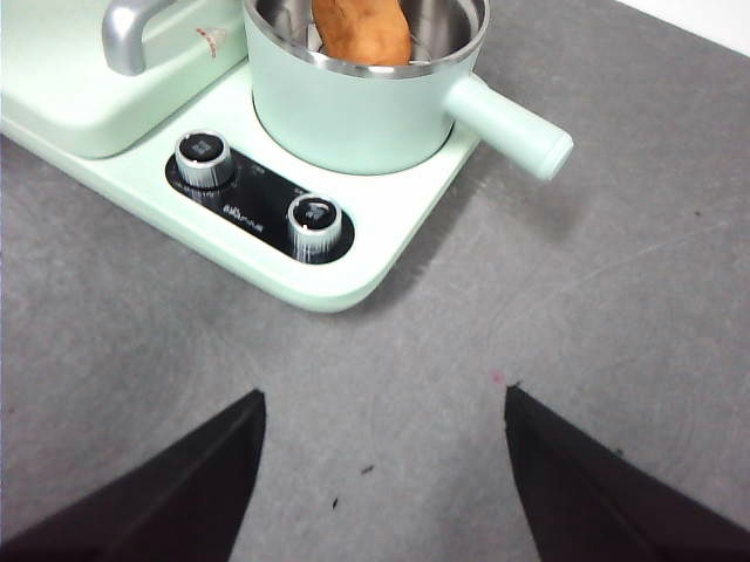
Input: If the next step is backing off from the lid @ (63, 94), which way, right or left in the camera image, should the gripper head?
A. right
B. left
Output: A
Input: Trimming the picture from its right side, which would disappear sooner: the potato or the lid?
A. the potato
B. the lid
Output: A
